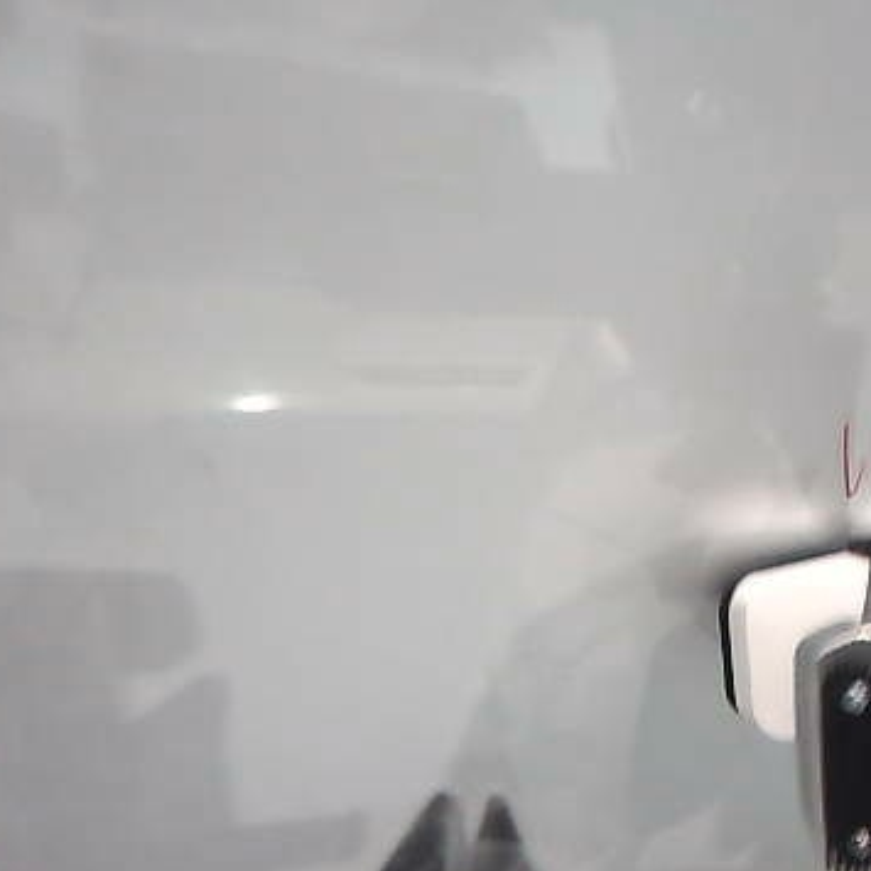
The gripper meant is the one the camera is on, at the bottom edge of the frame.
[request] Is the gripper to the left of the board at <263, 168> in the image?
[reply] No
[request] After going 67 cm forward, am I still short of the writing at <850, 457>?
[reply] No
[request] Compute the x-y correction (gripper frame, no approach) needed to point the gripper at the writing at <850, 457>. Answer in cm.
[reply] 11.2 cm to the right / 15.2 cm down
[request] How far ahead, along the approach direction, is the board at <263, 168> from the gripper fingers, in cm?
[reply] Roughly 22.0 cm
